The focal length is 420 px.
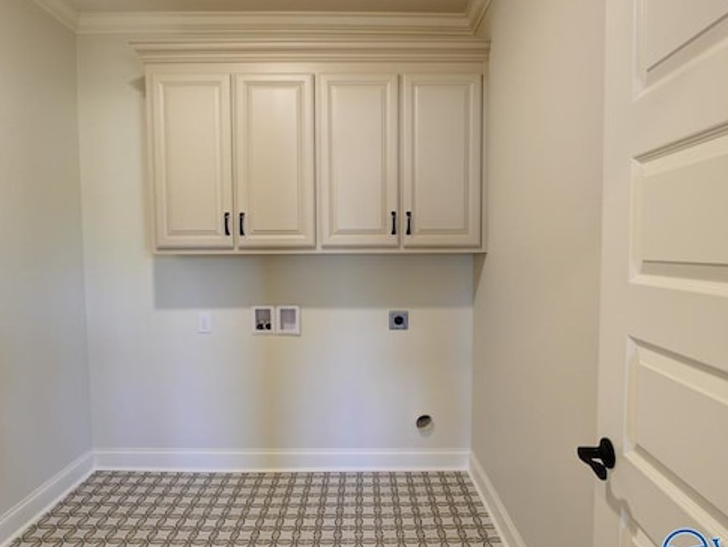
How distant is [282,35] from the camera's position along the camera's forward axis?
2331 mm

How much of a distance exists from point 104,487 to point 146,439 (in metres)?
0.30

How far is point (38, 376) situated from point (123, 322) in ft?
1.60

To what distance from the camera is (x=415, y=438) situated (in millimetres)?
2524

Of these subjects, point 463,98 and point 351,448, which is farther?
point 351,448

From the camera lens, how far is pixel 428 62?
212cm

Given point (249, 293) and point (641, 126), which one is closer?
point (641, 126)

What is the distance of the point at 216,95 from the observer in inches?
83.3

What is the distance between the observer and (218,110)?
2124 millimetres

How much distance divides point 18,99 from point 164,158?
0.69m

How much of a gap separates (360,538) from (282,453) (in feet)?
2.54

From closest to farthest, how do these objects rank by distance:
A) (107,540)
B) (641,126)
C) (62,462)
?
(641,126) → (107,540) → (62,462)

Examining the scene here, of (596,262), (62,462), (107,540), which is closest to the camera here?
(596,262)

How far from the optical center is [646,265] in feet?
2.44

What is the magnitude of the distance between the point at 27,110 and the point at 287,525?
2391 millimetres

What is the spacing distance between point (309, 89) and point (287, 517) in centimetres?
214

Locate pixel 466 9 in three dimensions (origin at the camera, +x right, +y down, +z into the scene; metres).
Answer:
(0.56, -1.46, 2.31)

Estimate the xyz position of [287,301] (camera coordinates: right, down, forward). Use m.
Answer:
(-0.46, 0.17, 2.49)

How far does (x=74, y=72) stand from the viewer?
2.37 metres

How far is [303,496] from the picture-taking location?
7.35 ft

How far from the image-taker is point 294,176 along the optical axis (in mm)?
2154

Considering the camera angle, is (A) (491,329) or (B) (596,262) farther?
(A) (491,329)

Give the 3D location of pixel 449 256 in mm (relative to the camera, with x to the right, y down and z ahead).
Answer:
(506, -102, 2464)
